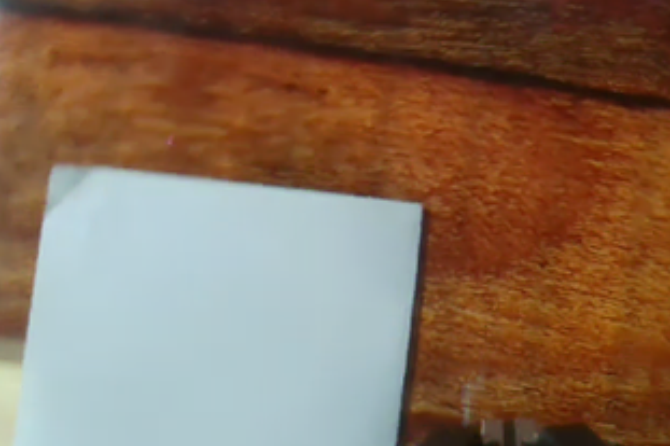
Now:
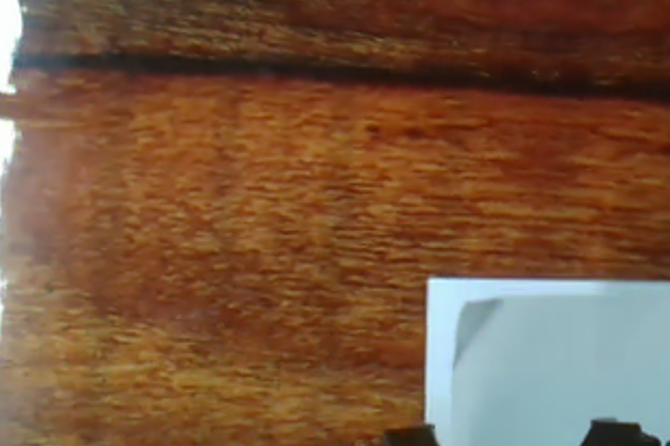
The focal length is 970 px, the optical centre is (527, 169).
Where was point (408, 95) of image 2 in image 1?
[86, 30]
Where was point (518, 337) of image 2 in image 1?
[153, 226]
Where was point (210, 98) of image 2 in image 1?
out of view
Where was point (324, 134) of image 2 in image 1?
[15, 55]
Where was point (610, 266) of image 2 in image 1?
[235, 174]
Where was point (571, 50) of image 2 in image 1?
[219, 5]
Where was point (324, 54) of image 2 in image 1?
out of view
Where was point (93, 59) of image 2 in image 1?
out of view
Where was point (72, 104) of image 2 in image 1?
out of view
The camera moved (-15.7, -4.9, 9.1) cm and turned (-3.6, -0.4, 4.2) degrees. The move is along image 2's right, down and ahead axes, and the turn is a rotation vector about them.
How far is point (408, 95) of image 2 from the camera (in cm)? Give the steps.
Match in image 1: (86, 30)
Lens distortion: small
Without the rotation = (86, 30) rotated by (3.6, 0.4, -4.2) degrees = (78, 1)
Disparity in x = 78 − 408 = -330 px
Pixels from centre = 78 − 527 = -449 px
Depth = (focal length × move right − pixels from centre × move ahead) ÷ disparity = (970 × (-15.7) − (-449) × 9.1) ÷ (-330) = (-15229 − (-4085.9)) ÷ (-330) = -11143.1 ÷ (-330) = 33.8 cm
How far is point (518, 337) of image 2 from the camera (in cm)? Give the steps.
Match in image 1: (153, 226)
Lens distortion: small
Without the rotation = (153, 226) rotated by (3.6, 0.4, -4.2) degrees = (165, 192)
Disparity in x = 165 − 518 = -353 px
Pixels from centre = 165 − 527 = -362 px
Depth = (focal length × move right − pixels from centre × move ahead) ÷ disparity = (970 × (-15.7) − (-362) × 9.1) ÷ (-353) = (-15229 − (-3294.2)) ÷ (-353) = -11934.8 ÷ (-353) = 33.8 cm
